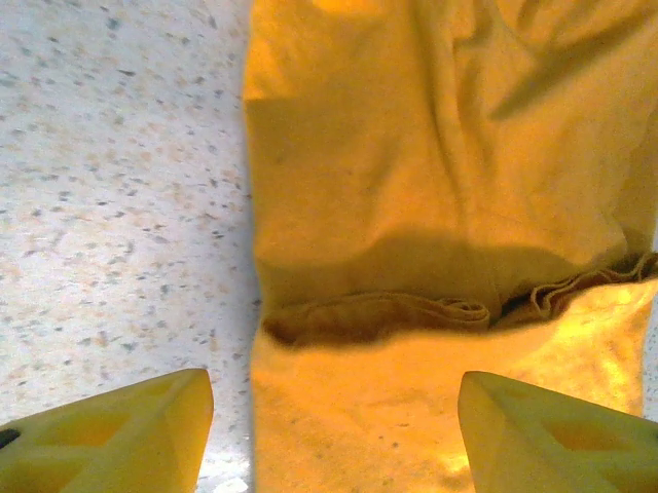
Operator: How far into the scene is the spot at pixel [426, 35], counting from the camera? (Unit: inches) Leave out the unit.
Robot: 6.3
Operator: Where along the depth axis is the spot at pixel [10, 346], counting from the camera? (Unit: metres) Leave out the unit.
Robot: 0.141
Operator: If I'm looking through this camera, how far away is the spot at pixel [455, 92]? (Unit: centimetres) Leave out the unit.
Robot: 16.4
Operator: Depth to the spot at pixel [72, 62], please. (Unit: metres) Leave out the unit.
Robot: 0.137
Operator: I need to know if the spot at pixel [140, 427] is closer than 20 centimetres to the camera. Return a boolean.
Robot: true
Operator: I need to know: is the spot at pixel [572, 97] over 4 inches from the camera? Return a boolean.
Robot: true
